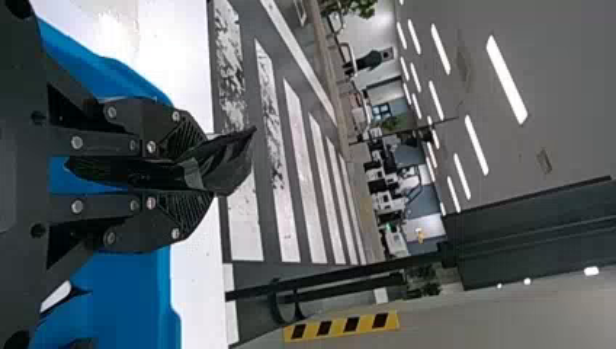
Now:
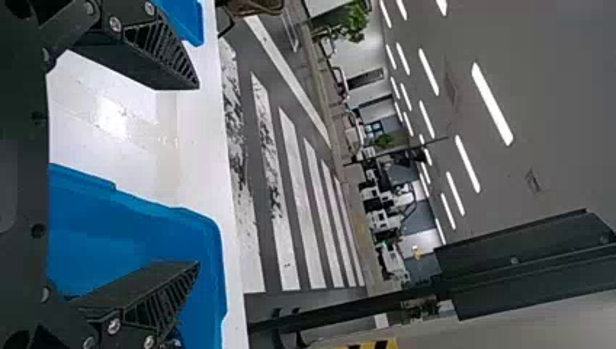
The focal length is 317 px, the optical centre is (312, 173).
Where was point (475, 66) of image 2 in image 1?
[491, 39]
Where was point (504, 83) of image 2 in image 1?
[521, 57]
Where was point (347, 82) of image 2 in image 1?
[356, 61]
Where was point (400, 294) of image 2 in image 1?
[403, 261]
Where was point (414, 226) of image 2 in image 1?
[419, 209]
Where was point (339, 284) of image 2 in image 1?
[340, 260]
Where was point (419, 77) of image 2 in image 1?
[430, 56]
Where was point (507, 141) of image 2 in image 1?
[520, 119]
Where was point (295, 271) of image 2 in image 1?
[296, 243]
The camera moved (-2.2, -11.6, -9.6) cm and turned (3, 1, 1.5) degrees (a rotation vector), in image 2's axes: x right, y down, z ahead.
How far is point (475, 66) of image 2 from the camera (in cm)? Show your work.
Same point in image 1: (491, 39)
Lens distortion: small
Without the rotation = (491, 39) rotated by (-3, -1, -1.5) degrees = (477, 55)
Shift in y = 55 - 66 = -11 px
Pixels from centre = 55 - 173 = -118 px
Depth = (focal length × move down - pixels from centre × move ahead) / shift = (317 × (-11.6) - (-118) × (-9.6)) / (-11) = (-3677.2 - 1132.8) / (-11) = -4810 / (-11) = 437.3 cm
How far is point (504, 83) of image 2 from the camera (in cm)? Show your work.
Same point in image 1: (521, 57)
Lens distortion: small
Without the rotation = (521, 57) rotated by (-3, -1, -1.5) degrees = (507, 71)
Shift in y = 71 - 83 = -12 px
Pixels from centre = 71 - 173 = -102 px
Depth = (focal length × move down - pixels from centre × move ahead) / shift = (317 × (-11.6) - (-102) × (-9.6)) / (-12) = (-3677.2 - 979.2) / (-12) = -4656.4 / (-12) = 388.0 cm
